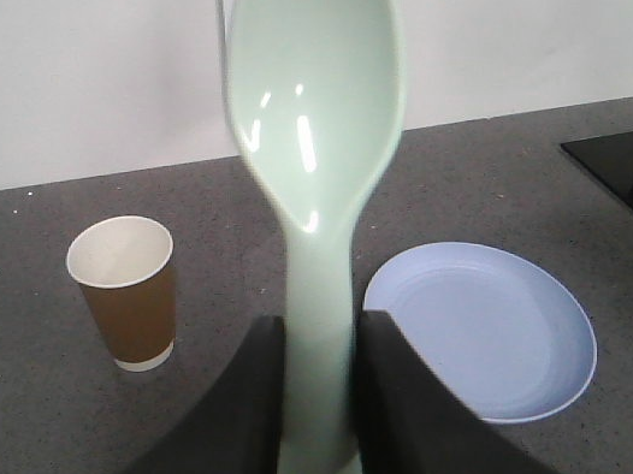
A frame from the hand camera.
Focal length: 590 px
> is the camera less than 700 millimeters away from the surface at <163, 329>
yes
> Tell me the distance from the viewpoint to the surface at <154, 247>. Give it in mm.
Roughly 540 millimeters from the viewpoint.
> Depth of the surface at <539, 260> from the viewer? Give it in mm.
Depth: 692 millimeters.
> So how far is the surface at <460, 177> from the surface at <243, 10>? Give it in mm.
That's roughly 720 millimeters.
> The surface at <539, 260> from the surface at <154, 247>, distance? Give it in mm.
I get 431 millimeters.
> How far is the surface at <460, 177> from me, looking through this camera? Give it in mm.
The surface at <460, 177> sits about 814 millimeters away.
